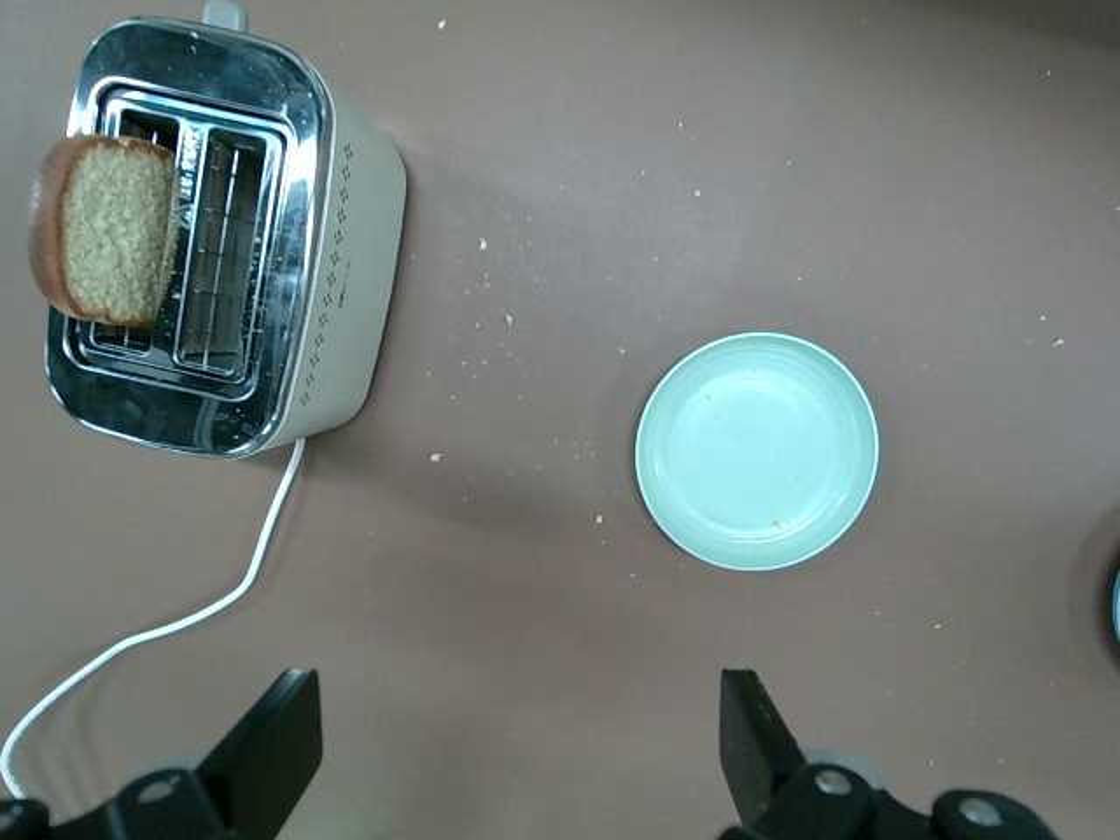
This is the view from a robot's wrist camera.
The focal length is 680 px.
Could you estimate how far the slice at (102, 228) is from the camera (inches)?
14.5 inches

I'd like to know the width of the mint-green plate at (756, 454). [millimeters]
199 millimeters

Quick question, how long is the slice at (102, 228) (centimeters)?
10.0 centimeters

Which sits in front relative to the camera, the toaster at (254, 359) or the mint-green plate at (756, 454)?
the toaster

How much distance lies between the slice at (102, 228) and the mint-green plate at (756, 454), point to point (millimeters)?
480 millimeters

